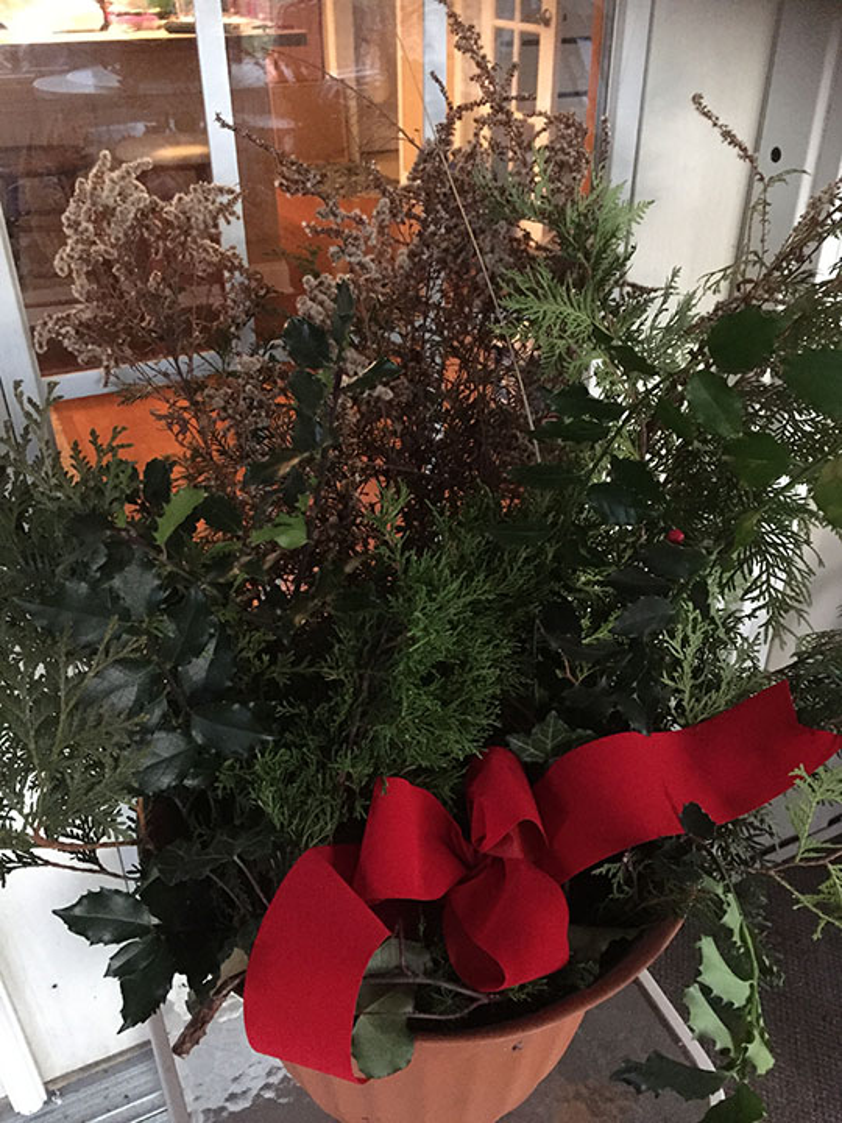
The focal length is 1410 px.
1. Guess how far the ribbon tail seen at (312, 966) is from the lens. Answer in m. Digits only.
0.770
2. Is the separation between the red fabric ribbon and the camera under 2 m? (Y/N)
Y
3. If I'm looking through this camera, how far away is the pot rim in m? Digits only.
0.842
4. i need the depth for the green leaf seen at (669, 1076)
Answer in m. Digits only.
0.734
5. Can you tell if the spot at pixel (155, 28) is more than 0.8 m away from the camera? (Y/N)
Y
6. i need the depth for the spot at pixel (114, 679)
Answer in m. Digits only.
0.760
